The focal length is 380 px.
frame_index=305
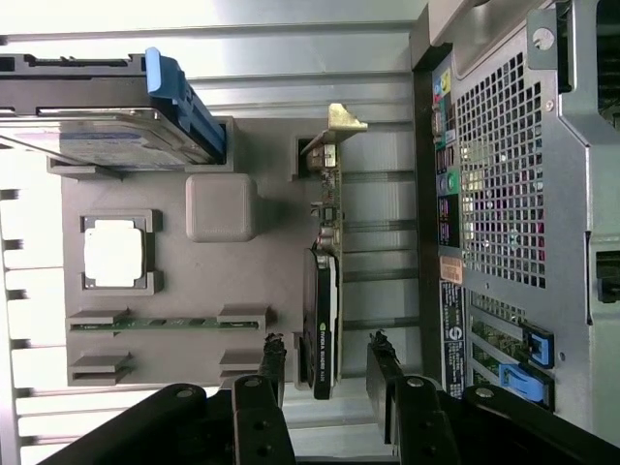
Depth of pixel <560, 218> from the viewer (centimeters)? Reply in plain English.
That's 15.7 centimeters.

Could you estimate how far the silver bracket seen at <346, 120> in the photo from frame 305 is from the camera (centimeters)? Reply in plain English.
18.0 centimeters, roughly.

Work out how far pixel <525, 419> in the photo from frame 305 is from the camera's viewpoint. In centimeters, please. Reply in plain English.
Maybe 8.9 centimeters.

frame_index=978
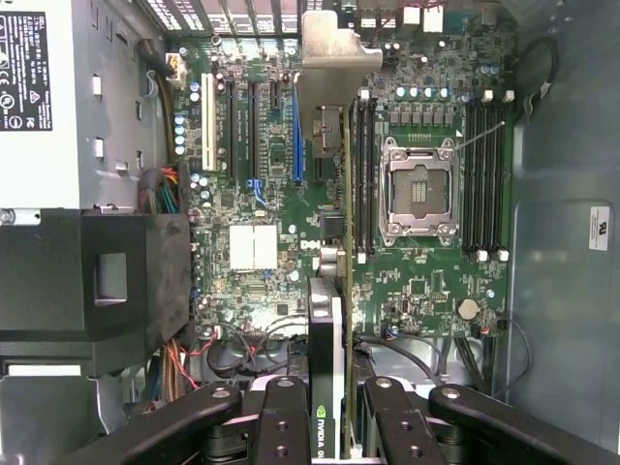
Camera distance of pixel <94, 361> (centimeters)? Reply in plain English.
About 22.8 centimeters from the camera.

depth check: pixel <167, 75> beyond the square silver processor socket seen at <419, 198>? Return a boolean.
false

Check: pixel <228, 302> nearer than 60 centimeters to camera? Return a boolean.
true

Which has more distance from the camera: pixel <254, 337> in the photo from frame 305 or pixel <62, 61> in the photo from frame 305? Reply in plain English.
Pixel <254, 337> in the photo from frame 305.

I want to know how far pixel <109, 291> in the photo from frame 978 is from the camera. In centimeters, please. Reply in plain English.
The depth is 23.4 centimeters.

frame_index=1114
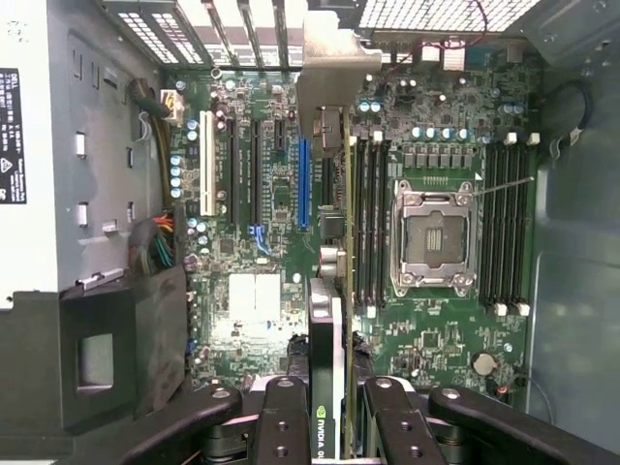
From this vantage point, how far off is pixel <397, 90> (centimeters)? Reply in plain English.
32.5 centimeters from the camera.

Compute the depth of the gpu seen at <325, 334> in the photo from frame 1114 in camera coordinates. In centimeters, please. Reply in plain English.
Roughly 13.2 centimeters from the viewpoint.

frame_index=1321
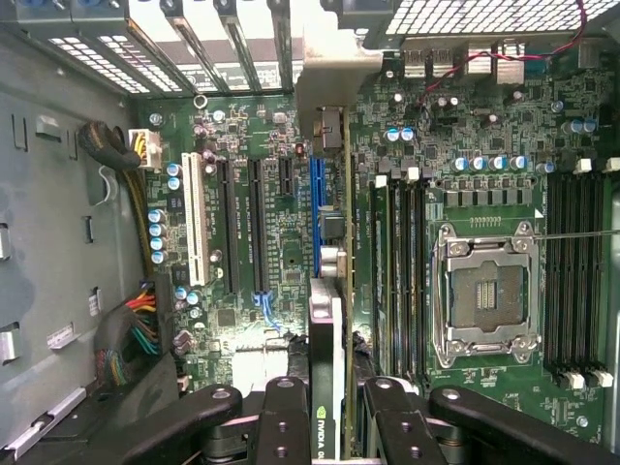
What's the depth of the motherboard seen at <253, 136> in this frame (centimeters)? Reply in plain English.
25.4 centimeters from the camera.

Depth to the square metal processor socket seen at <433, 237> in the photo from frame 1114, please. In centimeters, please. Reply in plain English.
33.6 centimeters, roughly.

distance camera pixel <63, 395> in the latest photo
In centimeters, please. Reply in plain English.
That's 17.1 centimeters.

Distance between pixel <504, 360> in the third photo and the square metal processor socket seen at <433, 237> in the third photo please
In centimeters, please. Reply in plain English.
Looks like 13.5 centimeters.

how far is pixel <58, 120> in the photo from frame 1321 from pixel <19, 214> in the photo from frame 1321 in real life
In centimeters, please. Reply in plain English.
That's roughly 5.3 centimeters.

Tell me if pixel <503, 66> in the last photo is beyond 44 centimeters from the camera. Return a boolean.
false

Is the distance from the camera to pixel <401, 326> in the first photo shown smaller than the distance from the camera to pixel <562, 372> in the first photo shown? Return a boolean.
false

